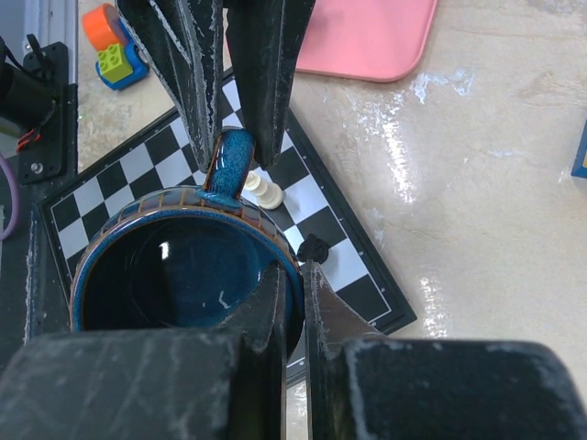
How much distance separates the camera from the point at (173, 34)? 12.1 centimeters.
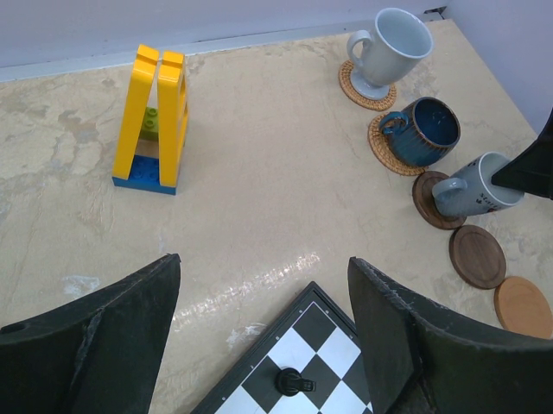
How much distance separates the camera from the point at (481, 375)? 5.2 centimeters.
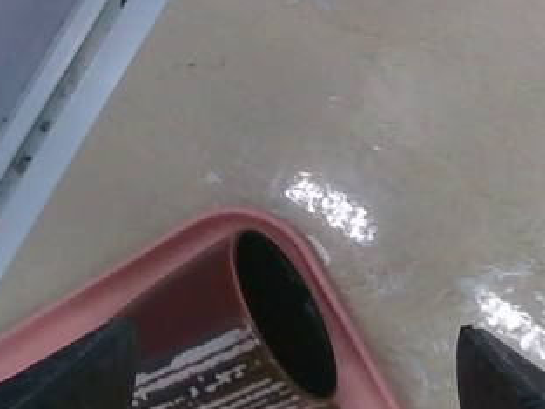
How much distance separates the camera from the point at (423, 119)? 26.8 centimeters.
